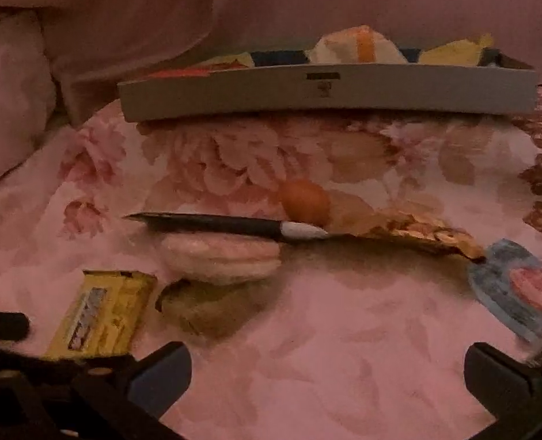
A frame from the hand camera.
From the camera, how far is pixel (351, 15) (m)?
Around 0.533 m.
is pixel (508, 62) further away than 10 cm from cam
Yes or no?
Yes.
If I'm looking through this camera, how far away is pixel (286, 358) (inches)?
Around 8.7 in.
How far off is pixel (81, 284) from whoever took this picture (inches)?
Around 10.8 in.
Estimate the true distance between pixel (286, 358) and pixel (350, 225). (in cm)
Around 11.4 cm.
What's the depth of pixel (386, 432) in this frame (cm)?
Around 17.6 cm.
